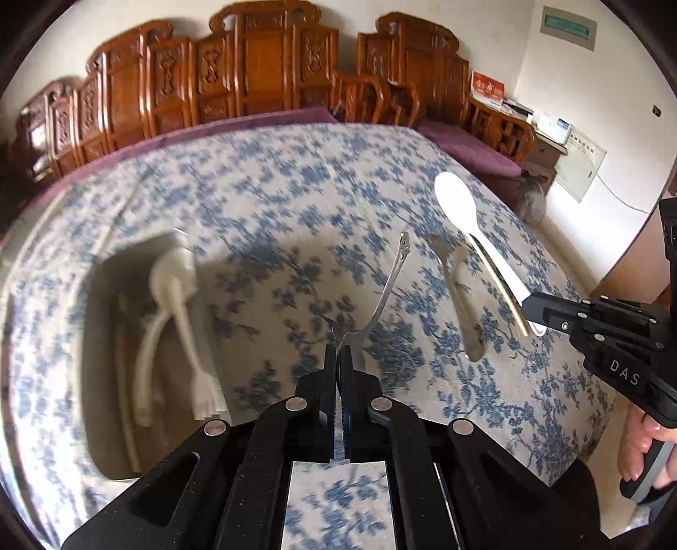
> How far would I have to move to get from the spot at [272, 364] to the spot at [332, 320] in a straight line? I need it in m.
I get 0.067 m.
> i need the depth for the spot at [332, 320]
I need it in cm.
23.2 cm from the camera.
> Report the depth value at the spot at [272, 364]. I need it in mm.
The spot at [272, 364] sits about 201 mm away.
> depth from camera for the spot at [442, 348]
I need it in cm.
Estimated at 22.3 cm.
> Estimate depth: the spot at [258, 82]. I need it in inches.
Around 34.3 in.
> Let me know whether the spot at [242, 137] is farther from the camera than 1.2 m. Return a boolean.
false
